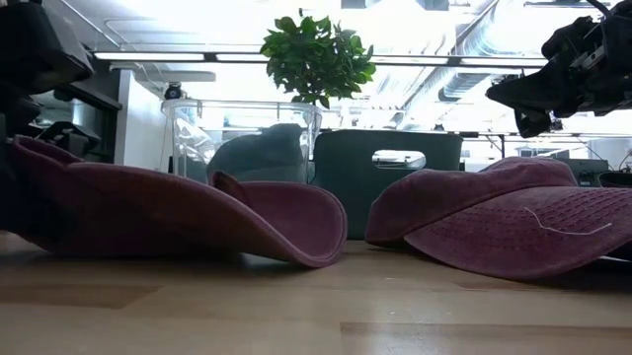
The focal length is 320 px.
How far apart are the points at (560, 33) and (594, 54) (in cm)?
8.9
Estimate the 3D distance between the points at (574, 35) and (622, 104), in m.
0.10
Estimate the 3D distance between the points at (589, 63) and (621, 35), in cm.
3.5
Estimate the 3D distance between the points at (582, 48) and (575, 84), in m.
0.06
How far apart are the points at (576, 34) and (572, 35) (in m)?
0.004
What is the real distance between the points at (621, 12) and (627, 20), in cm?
1.4
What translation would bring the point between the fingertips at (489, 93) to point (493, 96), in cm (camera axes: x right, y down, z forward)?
0.2, 0.5, -0.6
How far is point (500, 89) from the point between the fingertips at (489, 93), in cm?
1.3
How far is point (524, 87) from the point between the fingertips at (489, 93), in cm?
3.9
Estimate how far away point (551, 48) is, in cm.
42.5
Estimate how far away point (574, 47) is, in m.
0.39
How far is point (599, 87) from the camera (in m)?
0.34
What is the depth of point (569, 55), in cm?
40.3
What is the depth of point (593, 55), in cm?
33.6
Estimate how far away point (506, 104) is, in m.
0.41
